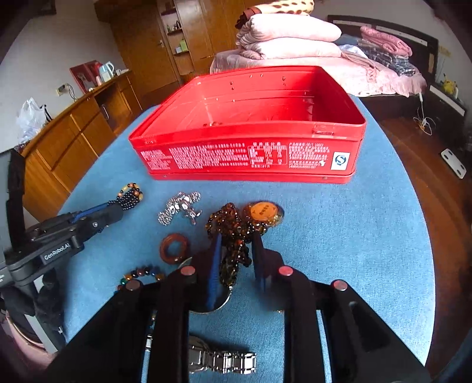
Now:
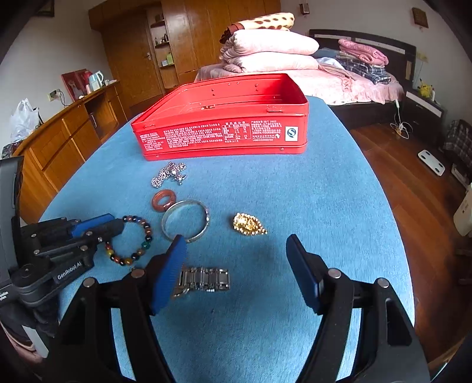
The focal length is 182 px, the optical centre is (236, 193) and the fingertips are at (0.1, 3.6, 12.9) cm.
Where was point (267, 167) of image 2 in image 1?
[306, 206]
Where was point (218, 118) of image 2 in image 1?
[243, 136]
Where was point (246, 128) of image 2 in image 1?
[281, 152]
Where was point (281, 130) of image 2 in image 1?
[328, 157]
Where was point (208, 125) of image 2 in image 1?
[228, 144]
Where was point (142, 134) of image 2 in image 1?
[143, 151]
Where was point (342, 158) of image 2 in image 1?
[392, 193]
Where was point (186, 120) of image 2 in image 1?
[198, 137]
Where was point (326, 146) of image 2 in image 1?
[374, 174]
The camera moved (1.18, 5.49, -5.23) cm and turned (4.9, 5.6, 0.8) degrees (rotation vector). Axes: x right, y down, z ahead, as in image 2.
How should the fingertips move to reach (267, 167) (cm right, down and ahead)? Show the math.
Match in image 1: (306, 206)
Lens distortion: small
Corrected for the turn = (306, 206) rotated by (-4.9, -5.6, -0.8) degrees = (287, 220)
Shift in y = 220 − 167 = 53 px
Pixels from centre = 220 − 193 = 27 px
Depth = (focal length × move down − pixels from centre × move ahead) ÷ shift = (182 × 5.49 − 27 × (-5.23)) ÷ 53 = (999.18 − (-141.21)) ÷ 53 = 1140.39 ÷ 53 = 21.5 cm
Right of the camera = (x − centre x) × depth ÷ focal length = (267 − 236) × 21.5 ÷ 182 = 3.7 cm
Down from the camera = (y − centre y) × depth ÷ focal length = (167 − 193) × 21.5 ÷ 182 = -3.1 cm
Offset = (right, down, depth) − fingertips = (3.7, -3.1, 21.5) − (0.1, 3.6, 12.9) = (3.6, -6.7, 8.6) cm
If I closed now, would that point be between the fingertips? no
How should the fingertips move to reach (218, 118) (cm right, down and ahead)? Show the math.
Match in image 1: (243, 136)
Lens distortion: too large to triangulate
Estimated depth ≈ 20.2 cm
Right of the camera ≈ -2.1 cm
Down from the camera ≈ -8.9 cm
Offset = (right, down, depth) − fingertips = (-2.1, -8.9, 20.2) − (0.1, 3.6, 12.9) = (-2.2, -12.5, 7.3) cm
If I closed now, would that point be between the fingertips? no
